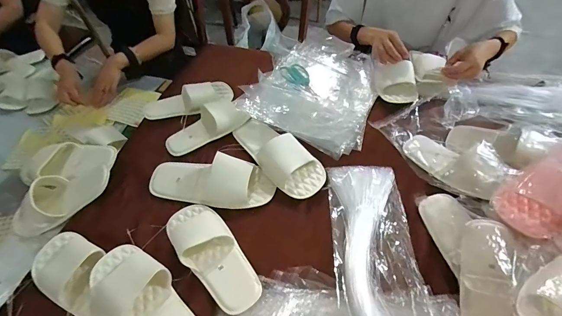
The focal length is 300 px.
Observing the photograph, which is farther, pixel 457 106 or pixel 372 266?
pixel 457 106

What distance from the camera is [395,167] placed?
2.170ft

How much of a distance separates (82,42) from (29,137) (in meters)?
0.986

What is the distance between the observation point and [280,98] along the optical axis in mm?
723

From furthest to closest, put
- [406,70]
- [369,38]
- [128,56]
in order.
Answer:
[128,56], [369,38], [406,70]

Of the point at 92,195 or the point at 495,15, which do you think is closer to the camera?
the point at 92,195

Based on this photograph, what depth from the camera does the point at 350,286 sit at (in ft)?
1.635

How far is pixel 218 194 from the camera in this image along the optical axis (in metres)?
0.617

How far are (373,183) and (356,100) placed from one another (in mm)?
268

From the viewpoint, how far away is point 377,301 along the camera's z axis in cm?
47.8

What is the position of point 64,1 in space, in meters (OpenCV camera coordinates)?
(-0.733, -0.528, 1.012)

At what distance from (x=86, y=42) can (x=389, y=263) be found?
6.160ft

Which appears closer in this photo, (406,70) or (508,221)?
(508,221)

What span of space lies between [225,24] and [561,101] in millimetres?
1223

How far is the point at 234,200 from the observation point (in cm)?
61.9

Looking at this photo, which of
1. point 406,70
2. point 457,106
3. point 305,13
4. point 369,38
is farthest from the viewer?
point 305,13

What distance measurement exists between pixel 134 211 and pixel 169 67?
0.884m

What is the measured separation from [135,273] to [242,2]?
1.178m

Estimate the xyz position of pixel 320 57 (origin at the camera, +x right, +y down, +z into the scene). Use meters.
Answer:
(0.119, -0.302, 0.901)

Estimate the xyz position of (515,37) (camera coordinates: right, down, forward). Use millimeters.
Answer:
(657, -338, 839)

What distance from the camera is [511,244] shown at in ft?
1.552

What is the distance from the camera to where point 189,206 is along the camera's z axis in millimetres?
623

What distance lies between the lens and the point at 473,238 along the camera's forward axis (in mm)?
500
